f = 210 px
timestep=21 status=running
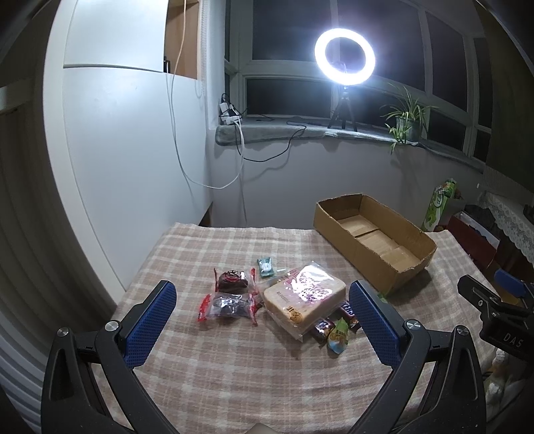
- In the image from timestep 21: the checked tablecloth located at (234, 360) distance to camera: 21.9 cm
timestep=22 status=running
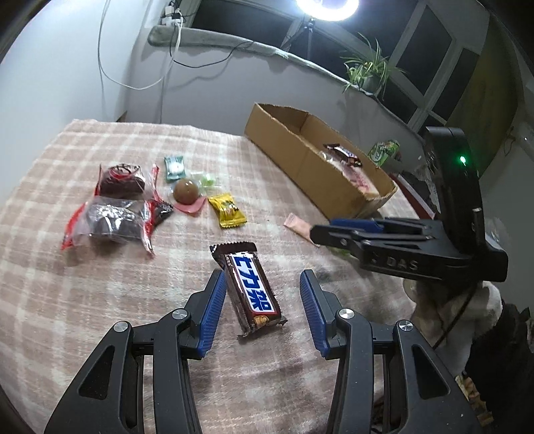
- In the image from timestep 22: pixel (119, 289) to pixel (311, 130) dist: 45.2 cm
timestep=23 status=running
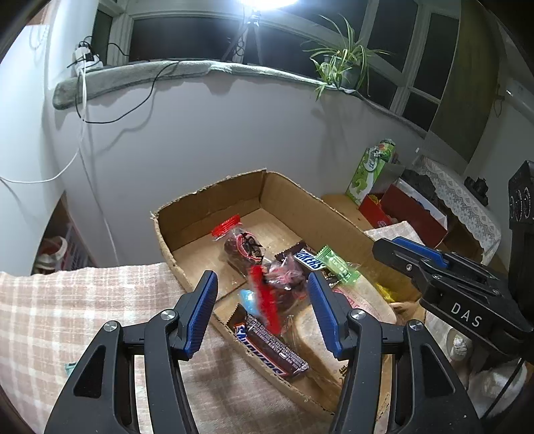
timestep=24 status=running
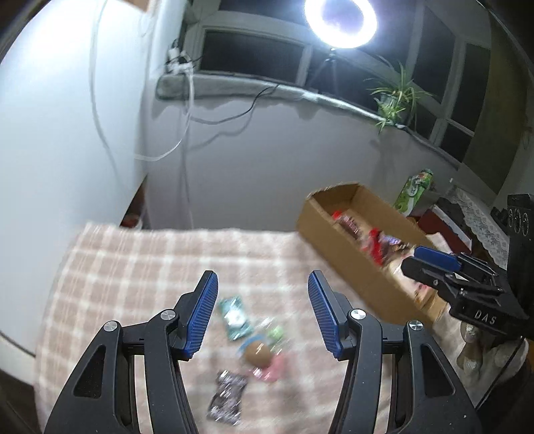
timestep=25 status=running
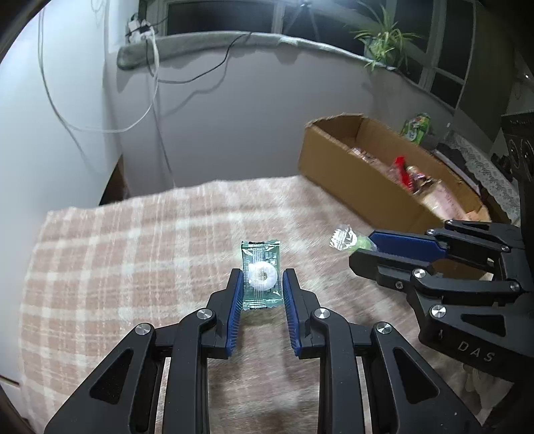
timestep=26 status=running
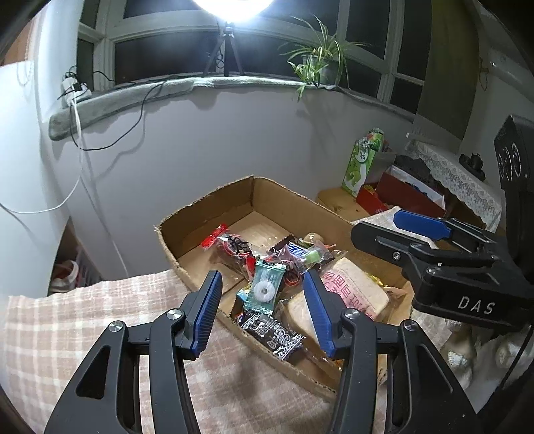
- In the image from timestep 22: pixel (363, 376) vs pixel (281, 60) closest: Pixel (363, 376)
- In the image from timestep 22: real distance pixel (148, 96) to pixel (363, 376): 81.4 cm
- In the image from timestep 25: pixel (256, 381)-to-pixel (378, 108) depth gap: 51.7 cm
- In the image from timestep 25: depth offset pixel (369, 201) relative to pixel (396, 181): 3.5 cm
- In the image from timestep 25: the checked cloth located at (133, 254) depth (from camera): 14.8 cm
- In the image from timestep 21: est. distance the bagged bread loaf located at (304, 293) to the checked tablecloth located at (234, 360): 13.0 cm
